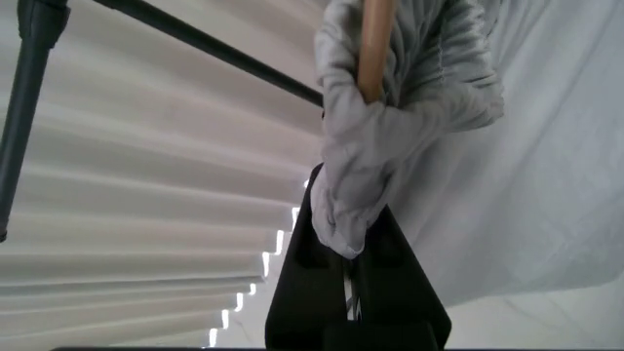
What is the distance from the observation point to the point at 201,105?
107.7 centimetres

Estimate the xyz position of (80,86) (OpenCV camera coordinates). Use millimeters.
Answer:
(-637, -248, 857)

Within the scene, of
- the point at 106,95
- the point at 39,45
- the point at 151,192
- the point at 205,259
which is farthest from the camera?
the point at 205,259

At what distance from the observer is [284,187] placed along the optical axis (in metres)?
1.536

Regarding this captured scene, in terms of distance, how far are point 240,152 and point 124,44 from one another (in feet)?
1.800

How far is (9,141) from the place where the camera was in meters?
0.353

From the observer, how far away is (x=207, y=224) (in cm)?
139.8

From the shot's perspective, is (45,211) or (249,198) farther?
(249,198)

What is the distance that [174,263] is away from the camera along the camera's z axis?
4.679ft

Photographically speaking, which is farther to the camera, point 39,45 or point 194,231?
point 194,231

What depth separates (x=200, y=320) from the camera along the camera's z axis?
1791 millimetres

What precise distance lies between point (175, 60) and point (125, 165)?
395mm

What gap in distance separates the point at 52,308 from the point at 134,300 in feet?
0.974

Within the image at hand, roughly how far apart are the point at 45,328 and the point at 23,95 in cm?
139.3

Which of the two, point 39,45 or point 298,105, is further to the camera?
point 298,105

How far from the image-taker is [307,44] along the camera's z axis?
1139 mm

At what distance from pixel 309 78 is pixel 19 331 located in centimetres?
148.5

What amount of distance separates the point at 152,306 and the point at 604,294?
1700 millimetres

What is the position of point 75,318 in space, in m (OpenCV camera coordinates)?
(-0.991, 0.597, 1.305)

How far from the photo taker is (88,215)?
108.8 centimetres

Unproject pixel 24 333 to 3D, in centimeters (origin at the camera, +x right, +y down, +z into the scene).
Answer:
(-112.7, 62.0, 122.4)

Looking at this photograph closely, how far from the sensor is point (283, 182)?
4.981ft

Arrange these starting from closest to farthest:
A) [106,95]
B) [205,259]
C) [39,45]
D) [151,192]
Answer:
[39,45], [106,95], [151,192], [205,259]
